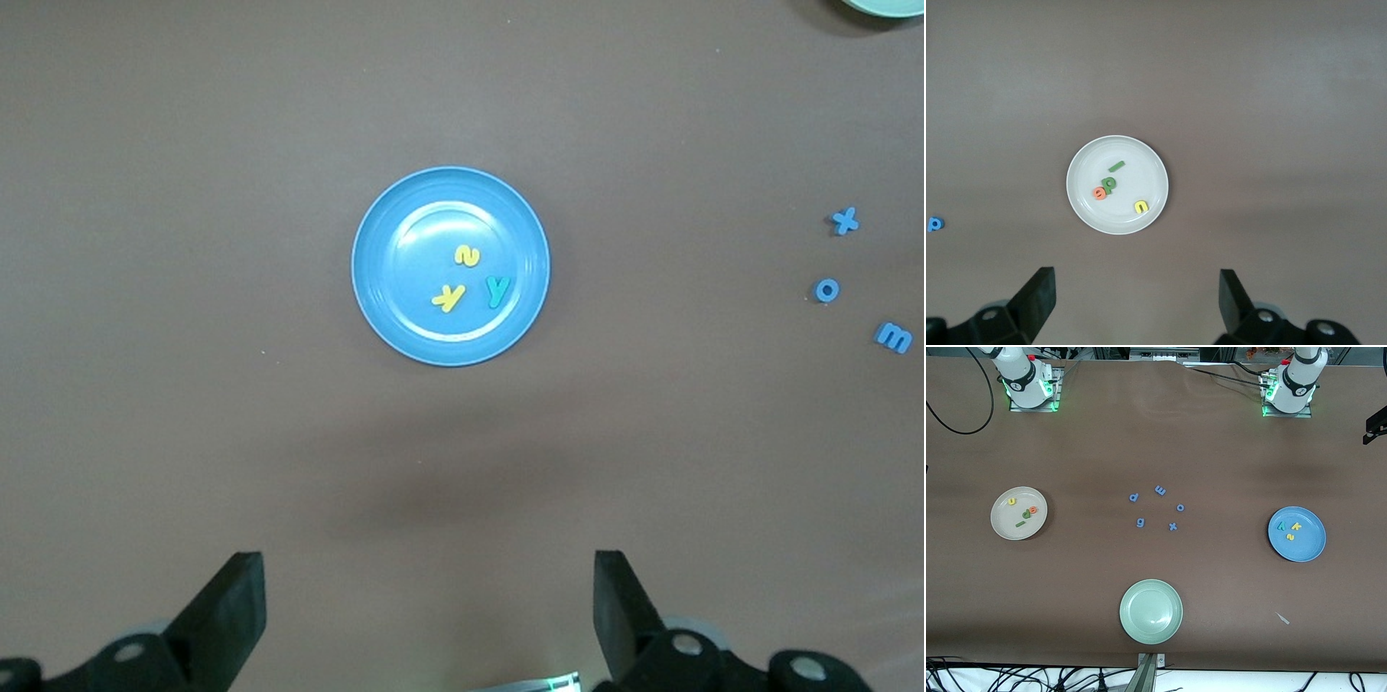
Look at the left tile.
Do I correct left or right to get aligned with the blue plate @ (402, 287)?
The answer is left.
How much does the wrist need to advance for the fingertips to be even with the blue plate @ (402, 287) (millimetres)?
Still 420 millimetres.
